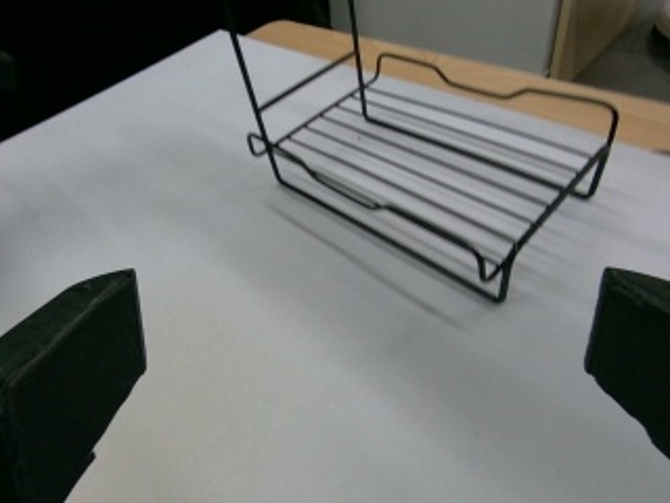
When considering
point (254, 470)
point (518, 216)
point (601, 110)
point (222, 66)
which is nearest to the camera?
point (254, 470)

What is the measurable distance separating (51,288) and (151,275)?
79 millimetres

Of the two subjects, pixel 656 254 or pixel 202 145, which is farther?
pixel 202 145

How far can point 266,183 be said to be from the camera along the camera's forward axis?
1.217 feet

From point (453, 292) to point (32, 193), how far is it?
15.54 inches

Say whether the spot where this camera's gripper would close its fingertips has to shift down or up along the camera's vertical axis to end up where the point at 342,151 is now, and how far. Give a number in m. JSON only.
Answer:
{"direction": "up", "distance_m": 0.090}

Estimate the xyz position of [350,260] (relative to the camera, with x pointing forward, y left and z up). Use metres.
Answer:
(0.298, -0.010, -0.006)

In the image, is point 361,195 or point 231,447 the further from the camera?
point 361,195

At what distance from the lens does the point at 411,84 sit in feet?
1.448

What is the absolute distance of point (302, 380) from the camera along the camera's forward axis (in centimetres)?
24.4

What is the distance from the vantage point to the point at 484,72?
18.60 inches

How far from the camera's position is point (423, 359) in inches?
9.53

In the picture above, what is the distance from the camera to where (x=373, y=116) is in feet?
1.355

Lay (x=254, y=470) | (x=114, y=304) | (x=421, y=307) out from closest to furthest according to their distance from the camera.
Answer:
(x=114, y=304)
(x=254, y=470)
(x=421, y=307)

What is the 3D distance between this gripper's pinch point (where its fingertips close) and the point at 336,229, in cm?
20.9

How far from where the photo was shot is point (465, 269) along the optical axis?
27.9 cm

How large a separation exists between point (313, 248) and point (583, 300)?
0.165 meters

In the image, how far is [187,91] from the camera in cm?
51.7

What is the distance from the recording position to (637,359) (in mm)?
80

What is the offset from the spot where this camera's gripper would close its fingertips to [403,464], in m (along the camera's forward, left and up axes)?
(0.095, -0.025, -0.090)

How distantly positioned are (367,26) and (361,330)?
1.751 metres

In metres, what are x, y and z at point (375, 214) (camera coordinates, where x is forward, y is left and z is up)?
(0.324, -0.029, 0.026)

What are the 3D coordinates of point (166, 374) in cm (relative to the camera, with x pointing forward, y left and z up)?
(26.0, 9.8, -7.1)

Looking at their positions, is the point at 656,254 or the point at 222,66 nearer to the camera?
the point at 656,254

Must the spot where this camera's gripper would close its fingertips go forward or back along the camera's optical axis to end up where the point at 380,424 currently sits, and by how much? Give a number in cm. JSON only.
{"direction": "forward", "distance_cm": 11.0}

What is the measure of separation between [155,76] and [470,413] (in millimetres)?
541

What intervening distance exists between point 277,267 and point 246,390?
0.088 meters
